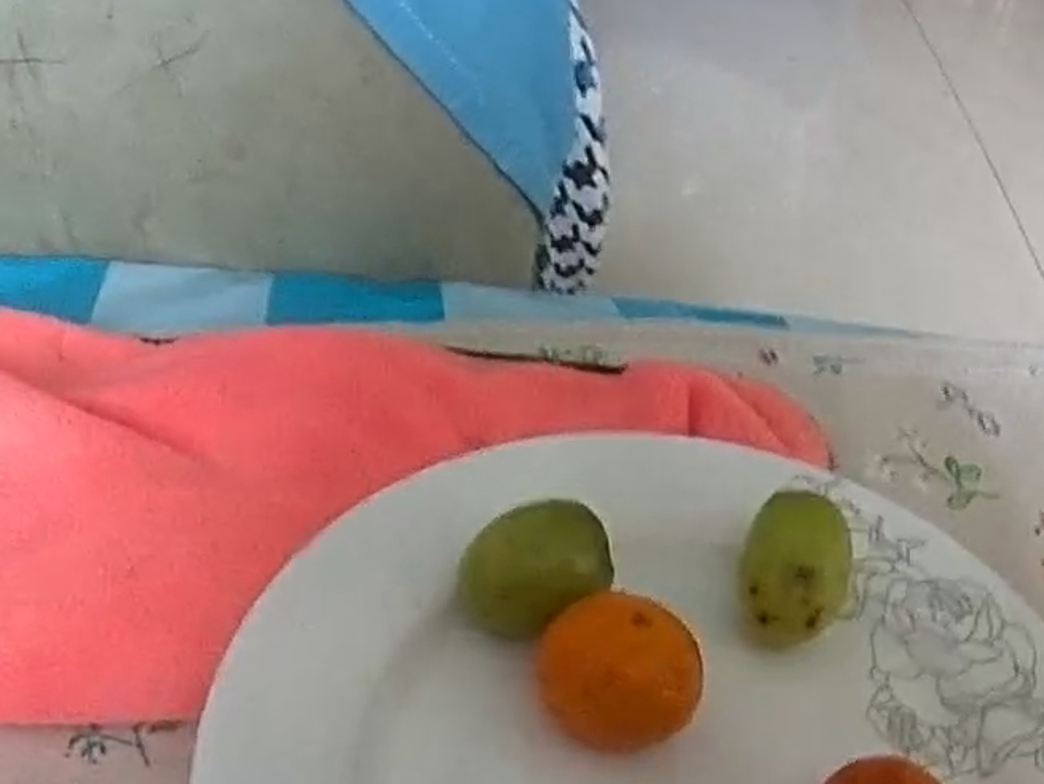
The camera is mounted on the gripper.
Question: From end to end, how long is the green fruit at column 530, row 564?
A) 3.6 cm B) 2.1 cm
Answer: A

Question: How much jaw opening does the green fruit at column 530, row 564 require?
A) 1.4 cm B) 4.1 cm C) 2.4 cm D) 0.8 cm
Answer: C

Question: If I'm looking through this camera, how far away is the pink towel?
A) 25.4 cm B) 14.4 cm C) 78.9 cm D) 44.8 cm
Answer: A

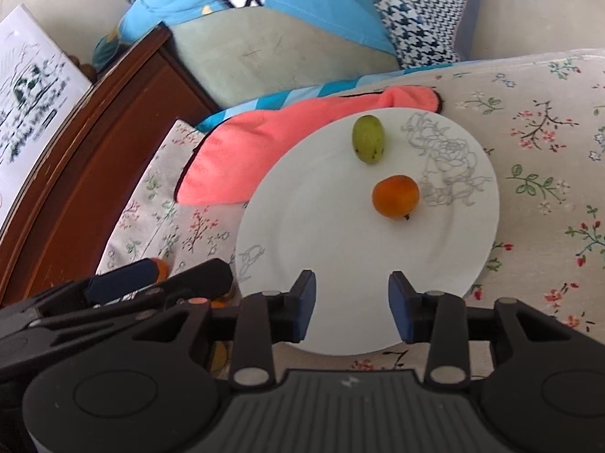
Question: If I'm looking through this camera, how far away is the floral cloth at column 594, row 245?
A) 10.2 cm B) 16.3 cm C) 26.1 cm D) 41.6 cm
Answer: B

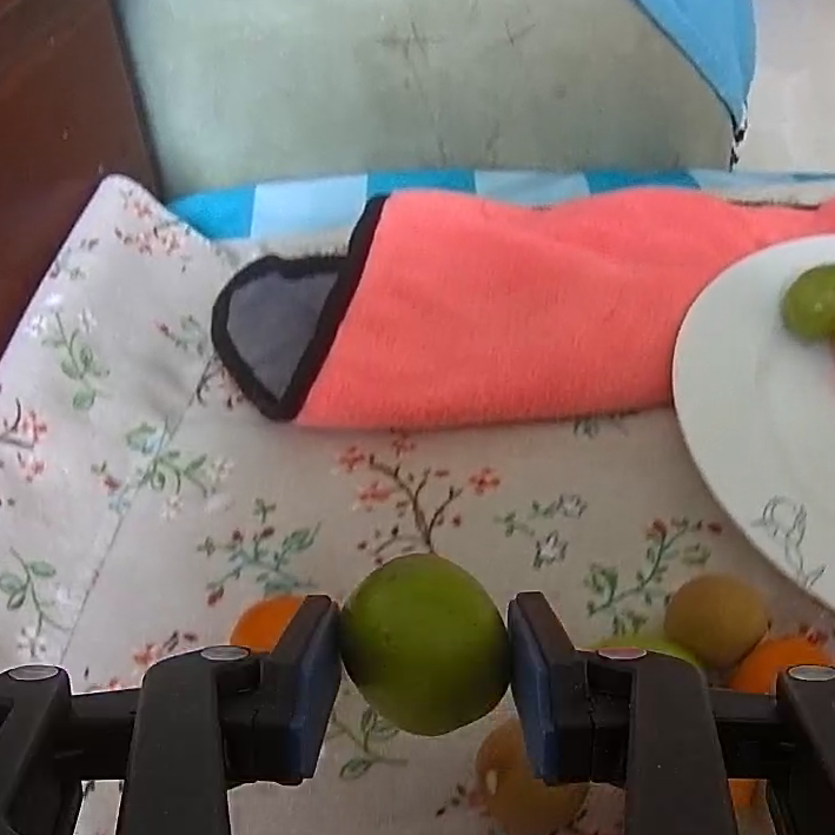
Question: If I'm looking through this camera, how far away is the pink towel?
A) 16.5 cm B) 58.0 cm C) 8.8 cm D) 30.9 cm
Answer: D

